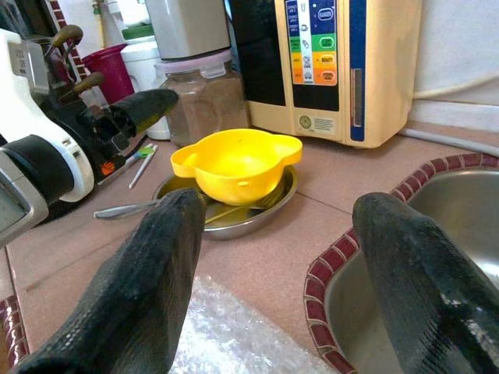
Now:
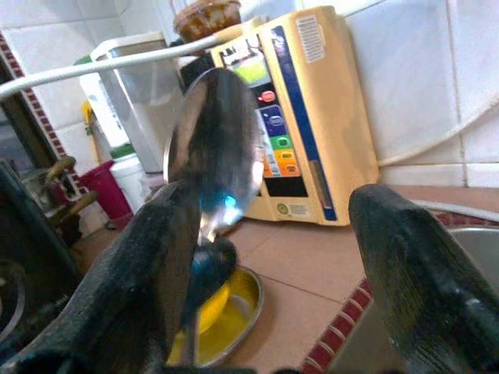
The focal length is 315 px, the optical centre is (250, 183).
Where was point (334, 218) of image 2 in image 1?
[362, 138]
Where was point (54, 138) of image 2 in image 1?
[57, 9]
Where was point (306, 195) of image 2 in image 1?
[336, 108]
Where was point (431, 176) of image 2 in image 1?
[467, 116]
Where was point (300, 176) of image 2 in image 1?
[336, 86]
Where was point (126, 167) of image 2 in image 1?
[140, 51]
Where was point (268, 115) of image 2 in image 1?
[318, 6]
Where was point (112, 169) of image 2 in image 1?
[123, 51]
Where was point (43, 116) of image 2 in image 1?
out of view
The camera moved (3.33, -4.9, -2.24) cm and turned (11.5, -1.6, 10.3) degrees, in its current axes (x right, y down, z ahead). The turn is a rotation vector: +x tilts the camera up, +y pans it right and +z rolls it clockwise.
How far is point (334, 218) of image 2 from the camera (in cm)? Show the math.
Same point in image 1: (362, 138)
Lens distortion: small
With the camera's turn undone = (362, 138) rotated by (-11.5, 1.6, -10.3) degrees = (366, 181)
Parallax in y = 181 − 218 = -37 px
Pixels from centre = 181 − 183 = -2 px
Depth = (focal length × move down − pixels from centre × move ahead) / parallax = (315 × (-4.9) − (-2) × (-2.24)) / (-37) = (-1543.5 − 4.48) / (-37) = -1547.98 / (-37) = 41.8 cm
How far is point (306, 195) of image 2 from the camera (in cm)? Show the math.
Same point in image 1: (336, 108)
Lens distortion: small
With the camera's turn undone = (336, 108) rotated by (-11.5, 1.6, -10.3) degrees = (334, 157)
Parallax in y = 157 − 195 = -38 px
Pixels from centre = 157 − 183 = -26 px
Depth = (focal length × move down − pixels from centre × move ahead) / parallax = (315 × (-4.9) − (-26) × (-2.24)) / (-38) = (-1543.5 − 58.24) / (-38) = -1601.74 / (-38) = 42.2 cm
